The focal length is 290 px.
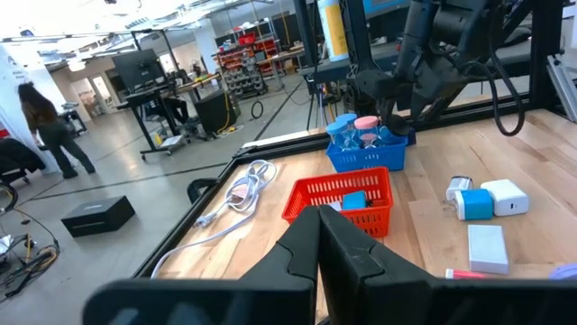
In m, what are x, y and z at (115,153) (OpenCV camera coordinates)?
(-3.070, -0.197, 5.082)

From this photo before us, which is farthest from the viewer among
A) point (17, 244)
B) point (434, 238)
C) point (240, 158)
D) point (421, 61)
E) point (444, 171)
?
point (17, 244)

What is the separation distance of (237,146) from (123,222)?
5.032 feet

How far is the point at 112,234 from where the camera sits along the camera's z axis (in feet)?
8.34

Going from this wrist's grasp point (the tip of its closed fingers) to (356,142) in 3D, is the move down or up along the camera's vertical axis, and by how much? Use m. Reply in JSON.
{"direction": "up", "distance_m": 0.062}

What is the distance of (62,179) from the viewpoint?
463.8 centimetres

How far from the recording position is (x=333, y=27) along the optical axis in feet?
3.24

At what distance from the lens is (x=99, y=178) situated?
164.52 inches

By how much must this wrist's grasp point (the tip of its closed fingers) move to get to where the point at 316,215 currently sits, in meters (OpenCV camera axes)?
(-0.002, -0.003, -0.016)

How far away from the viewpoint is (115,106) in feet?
16.77

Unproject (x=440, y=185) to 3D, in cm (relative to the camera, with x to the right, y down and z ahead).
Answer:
(23.8, 3.2, 46.3)

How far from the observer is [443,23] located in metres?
0.38

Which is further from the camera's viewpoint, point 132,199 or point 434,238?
point 132,199

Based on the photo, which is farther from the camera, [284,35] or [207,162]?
[284,35]

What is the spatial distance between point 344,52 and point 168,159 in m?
3.59

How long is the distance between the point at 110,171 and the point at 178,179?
1.82m

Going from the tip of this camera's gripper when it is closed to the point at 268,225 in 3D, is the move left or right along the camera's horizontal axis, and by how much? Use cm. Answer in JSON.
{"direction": "left", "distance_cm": 4.9}

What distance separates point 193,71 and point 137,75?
1.41 metres

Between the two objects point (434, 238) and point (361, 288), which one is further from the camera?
point (434, 238)

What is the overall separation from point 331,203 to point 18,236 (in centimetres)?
383.5

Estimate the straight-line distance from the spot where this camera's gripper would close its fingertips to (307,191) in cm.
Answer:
38.5

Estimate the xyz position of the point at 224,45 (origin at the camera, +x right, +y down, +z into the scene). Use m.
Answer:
(-1.112, -1.982, 4.829)

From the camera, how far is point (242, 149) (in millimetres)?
837

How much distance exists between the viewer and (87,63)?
15.983 feet

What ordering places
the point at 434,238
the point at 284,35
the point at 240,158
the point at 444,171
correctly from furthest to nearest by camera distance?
the point at 284,35, the point at 240,158, the point at 444,171, the point at 434,238

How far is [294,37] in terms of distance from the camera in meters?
4.87

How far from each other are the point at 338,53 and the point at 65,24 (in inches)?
213.96
